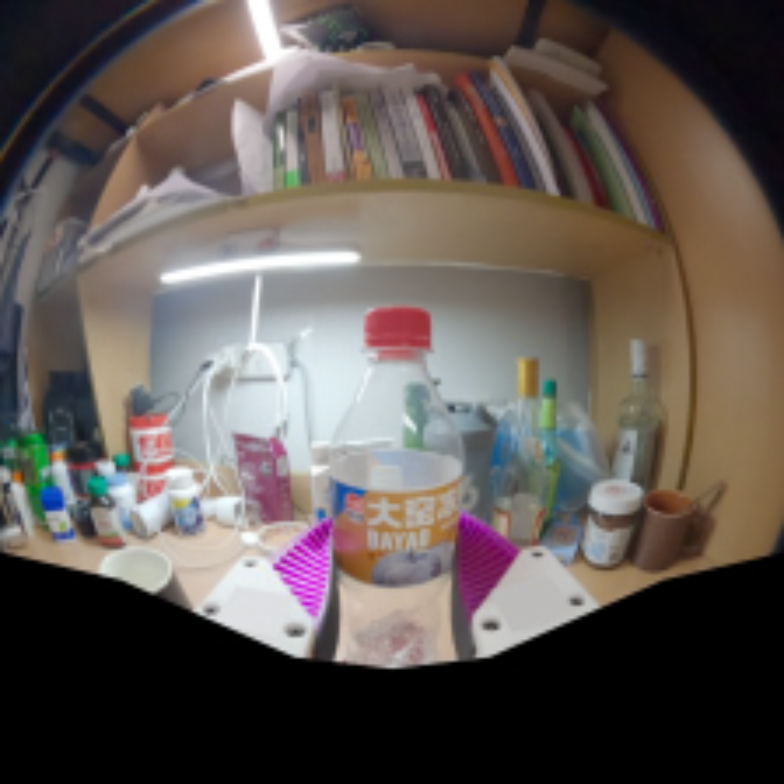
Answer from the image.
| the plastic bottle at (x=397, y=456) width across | 4.4 cm |
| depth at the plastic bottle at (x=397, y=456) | 9.7 cm |
